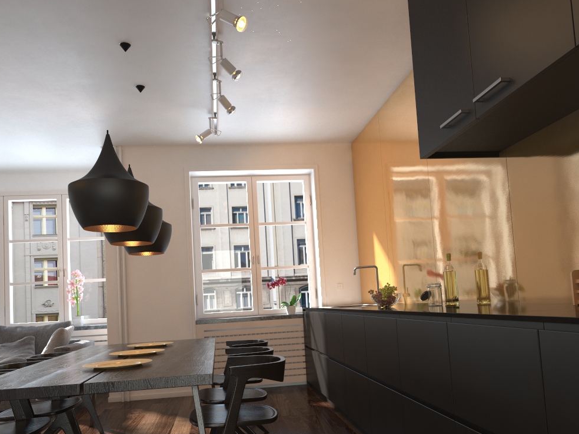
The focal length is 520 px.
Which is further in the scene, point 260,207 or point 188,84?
point 260,207

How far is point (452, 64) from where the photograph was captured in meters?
2.56

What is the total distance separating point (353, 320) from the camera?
3631 mm

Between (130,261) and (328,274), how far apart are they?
2215 millimetres

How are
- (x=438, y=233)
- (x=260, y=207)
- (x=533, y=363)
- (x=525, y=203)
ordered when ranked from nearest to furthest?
(x=533, y=363) → (x=525, y=203) → (x=438, y=233) → (x=260, y=207)

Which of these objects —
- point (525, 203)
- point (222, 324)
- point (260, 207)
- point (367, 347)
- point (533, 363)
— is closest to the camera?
point (533, 363)

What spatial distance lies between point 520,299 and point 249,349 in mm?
1764

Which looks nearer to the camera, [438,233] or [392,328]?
[392,328]

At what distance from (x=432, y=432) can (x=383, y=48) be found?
2.77m

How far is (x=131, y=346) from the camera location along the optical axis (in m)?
3.89

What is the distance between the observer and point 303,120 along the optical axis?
5399 mm

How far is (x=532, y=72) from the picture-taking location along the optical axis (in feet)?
6.34

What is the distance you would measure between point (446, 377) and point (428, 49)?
1.72 metres

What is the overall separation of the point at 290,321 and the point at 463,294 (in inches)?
106

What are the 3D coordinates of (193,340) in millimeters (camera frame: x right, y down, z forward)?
(-822, 1057, 4378)

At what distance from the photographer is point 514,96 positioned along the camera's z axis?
2102mm

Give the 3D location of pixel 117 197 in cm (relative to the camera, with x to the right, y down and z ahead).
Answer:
(-87, -9, 264)

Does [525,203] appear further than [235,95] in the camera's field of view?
No

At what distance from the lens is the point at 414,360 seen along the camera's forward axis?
250 centimetres

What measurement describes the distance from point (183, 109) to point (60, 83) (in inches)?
42.5

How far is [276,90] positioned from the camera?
181 inches

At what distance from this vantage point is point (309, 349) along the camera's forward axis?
5506 millimetres

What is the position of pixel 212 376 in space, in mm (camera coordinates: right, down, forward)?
(-335, 694, 2224)
